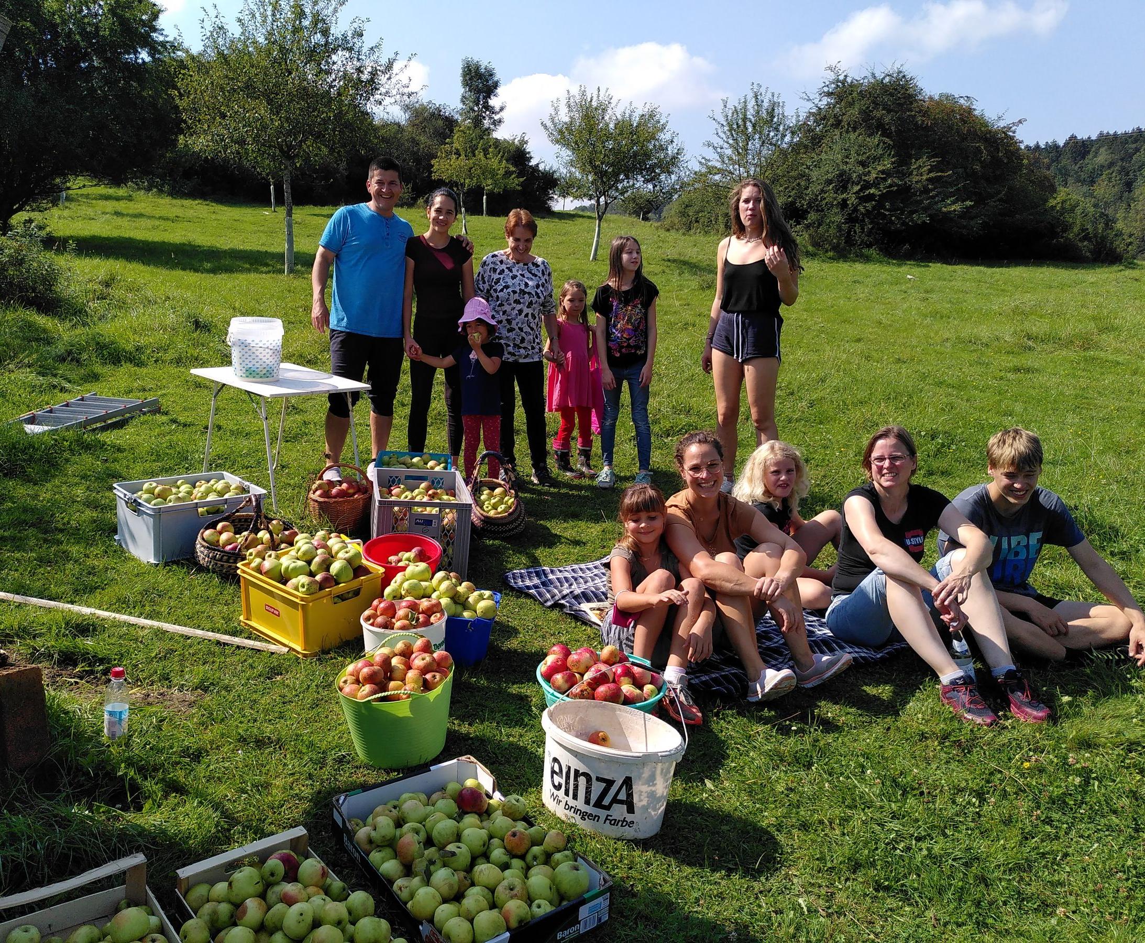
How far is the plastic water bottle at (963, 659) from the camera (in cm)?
433.6
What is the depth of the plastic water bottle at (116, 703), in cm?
345.5
